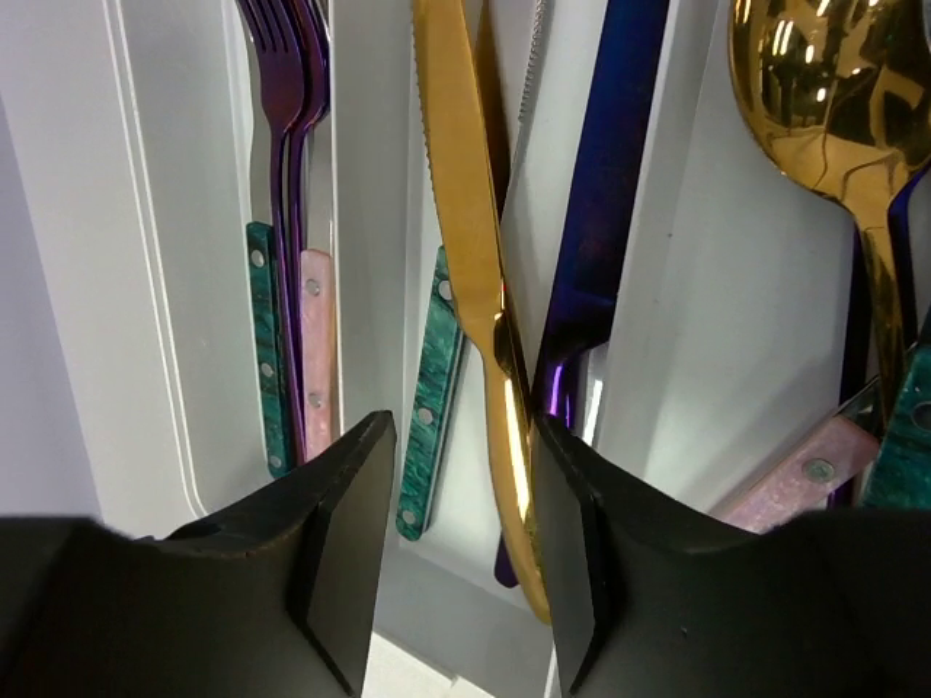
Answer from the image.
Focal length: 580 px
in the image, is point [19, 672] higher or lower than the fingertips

lower

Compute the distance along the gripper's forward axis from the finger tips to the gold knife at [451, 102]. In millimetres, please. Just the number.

61

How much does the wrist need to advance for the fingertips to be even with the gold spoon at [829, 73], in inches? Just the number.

0.4

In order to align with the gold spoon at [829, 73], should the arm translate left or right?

right

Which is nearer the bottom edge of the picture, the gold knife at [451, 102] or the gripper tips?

the gripper tips

